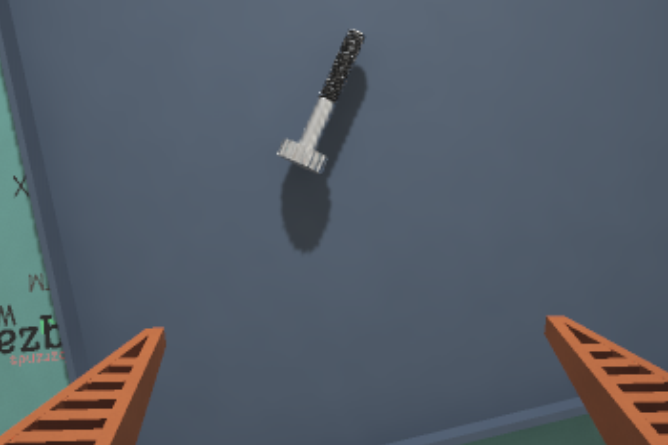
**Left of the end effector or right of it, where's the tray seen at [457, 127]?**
right

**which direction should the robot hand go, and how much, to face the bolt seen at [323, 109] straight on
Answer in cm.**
left by 0.5 cm / up by 3.2 cm

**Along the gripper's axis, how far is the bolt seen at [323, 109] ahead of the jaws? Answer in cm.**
10.2 cm

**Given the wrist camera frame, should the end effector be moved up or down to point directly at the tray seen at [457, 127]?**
up

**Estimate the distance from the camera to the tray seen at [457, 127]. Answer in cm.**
24.3 cm

